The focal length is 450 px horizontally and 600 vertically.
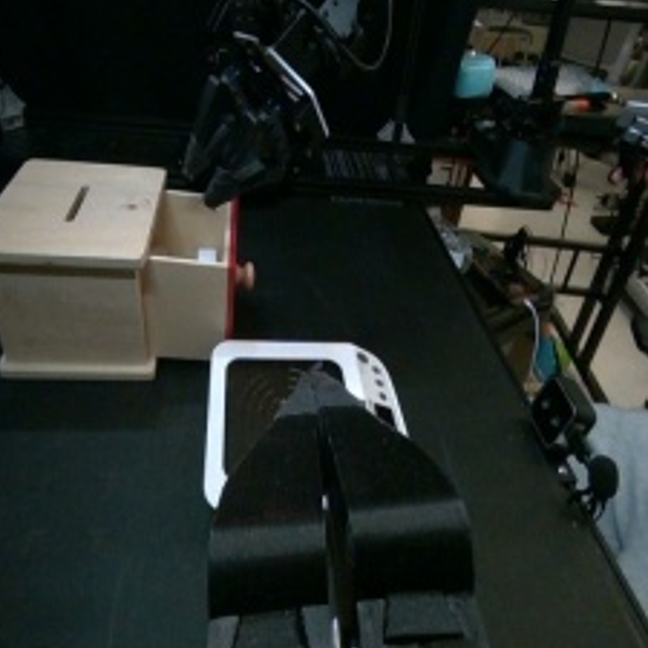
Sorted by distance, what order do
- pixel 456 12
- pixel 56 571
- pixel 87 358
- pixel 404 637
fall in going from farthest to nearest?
pixel 456 12, pixel 87 358, pixel 56 571, pixel 404 637

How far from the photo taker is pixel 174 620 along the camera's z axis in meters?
0.33

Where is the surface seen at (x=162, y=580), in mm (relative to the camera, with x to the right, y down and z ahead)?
(-126, 151, 346)

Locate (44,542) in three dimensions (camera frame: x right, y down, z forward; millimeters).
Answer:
(-226, 133, 352)

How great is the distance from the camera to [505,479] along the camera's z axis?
1.476ft

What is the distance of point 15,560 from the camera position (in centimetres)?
34.1

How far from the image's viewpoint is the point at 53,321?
0.44 meters

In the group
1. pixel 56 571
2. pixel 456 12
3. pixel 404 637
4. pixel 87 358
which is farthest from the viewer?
pixel 456 12

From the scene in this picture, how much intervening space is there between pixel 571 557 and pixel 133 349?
445mm

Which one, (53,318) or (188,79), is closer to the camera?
(53,318)

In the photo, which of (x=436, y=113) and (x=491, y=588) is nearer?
(x=491, y=588)

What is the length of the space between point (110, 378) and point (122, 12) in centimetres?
59.4

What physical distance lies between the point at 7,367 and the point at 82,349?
7.8 cm

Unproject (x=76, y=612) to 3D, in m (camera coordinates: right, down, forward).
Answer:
(-0.183, 0.160, 0.323)

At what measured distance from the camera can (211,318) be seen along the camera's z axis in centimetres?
47.8

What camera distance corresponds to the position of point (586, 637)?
0.36 m

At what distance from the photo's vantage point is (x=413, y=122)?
958mm

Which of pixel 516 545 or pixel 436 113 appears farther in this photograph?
pixel 436 113

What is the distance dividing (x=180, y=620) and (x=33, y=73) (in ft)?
2.81

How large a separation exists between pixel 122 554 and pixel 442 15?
0.87 meters

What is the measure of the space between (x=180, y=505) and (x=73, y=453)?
11.2 centimetres

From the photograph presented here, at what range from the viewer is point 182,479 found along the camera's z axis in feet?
1.33

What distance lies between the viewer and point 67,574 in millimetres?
339
